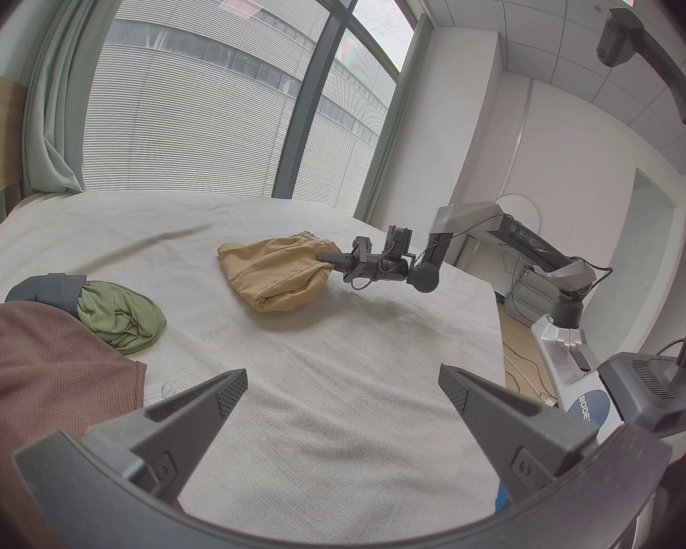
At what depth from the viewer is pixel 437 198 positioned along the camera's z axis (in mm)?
1886

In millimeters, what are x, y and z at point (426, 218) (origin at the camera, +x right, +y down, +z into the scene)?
(859, -570, 1995)

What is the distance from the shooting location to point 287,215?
0.974 meters

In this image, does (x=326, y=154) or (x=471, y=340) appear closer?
(x=471, y=340)

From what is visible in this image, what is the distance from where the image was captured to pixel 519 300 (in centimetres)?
184.9

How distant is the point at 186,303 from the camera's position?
0.278 m

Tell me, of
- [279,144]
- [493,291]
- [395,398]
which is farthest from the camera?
[279,144]

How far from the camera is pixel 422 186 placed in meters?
1.928

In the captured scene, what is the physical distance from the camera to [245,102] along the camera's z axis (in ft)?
3.065

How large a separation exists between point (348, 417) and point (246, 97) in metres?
1.539

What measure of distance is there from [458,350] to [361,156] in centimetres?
203.5

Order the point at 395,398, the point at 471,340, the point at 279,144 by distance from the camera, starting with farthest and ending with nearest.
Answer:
1. the point at 279,144
2. the point at 471,340
3. the point at 395,398

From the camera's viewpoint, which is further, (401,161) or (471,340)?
(401,161)

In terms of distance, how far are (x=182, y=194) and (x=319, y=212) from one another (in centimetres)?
79.6

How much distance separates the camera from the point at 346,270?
1.451 feet

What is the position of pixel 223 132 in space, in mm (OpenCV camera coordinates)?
(-700, -831, 937)

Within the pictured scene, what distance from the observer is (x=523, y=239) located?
338 millimetres

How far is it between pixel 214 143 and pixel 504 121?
3.123 meters

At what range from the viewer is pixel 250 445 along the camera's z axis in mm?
156

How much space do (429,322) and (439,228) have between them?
0.746 feet

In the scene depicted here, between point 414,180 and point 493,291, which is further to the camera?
point 414,180

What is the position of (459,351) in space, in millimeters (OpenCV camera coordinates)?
(256, 170, 402)

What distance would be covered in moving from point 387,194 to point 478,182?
1252 millimetres
